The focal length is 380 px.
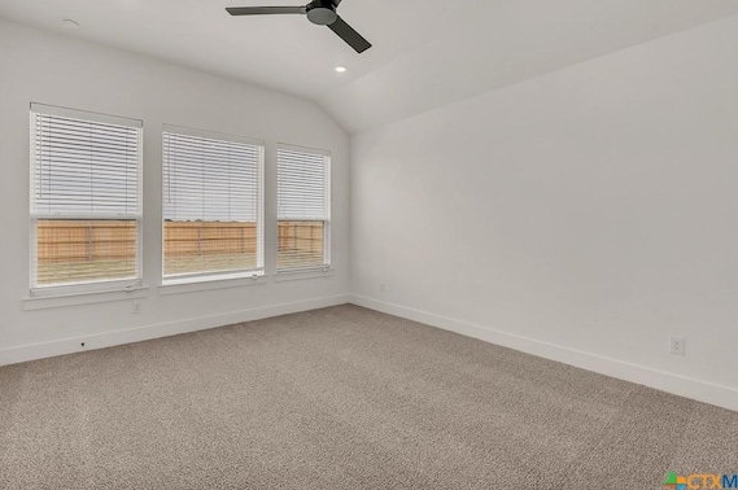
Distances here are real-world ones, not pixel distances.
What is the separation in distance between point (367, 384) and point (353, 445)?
2.67 ft

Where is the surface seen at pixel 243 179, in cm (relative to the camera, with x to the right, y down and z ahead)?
(-156, -81, 461)

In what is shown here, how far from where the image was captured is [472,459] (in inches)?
80.6

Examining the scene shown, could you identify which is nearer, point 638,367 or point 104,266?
point 638,367

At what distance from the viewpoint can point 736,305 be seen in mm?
2633

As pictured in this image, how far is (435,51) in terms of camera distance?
363 centimetres

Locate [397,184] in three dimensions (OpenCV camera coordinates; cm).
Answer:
(37, -80, 498)

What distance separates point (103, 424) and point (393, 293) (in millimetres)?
3445

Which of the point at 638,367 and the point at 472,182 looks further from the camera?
the point at 472,182

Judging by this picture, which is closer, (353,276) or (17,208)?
(17,208)

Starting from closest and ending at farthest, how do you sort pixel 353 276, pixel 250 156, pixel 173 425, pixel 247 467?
1. pixel 247 467
2. pixel 173 425
3. pixel 250 156
4. pixel 353 276

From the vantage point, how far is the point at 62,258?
346 centimetres

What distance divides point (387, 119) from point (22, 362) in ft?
14.8

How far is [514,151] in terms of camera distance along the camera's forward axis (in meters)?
3.78

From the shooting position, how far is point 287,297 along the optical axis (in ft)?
16.6

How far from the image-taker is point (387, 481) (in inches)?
73.5

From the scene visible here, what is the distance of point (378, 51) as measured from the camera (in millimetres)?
3683

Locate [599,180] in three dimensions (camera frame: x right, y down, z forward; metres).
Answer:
(1.93, -0.54, 3.21)

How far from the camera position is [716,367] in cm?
273

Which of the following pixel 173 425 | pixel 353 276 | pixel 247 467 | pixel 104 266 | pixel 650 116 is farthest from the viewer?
pixel 353 276

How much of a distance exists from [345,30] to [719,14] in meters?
2.50

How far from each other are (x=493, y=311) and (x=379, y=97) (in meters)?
2.82

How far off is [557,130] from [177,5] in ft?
11.0
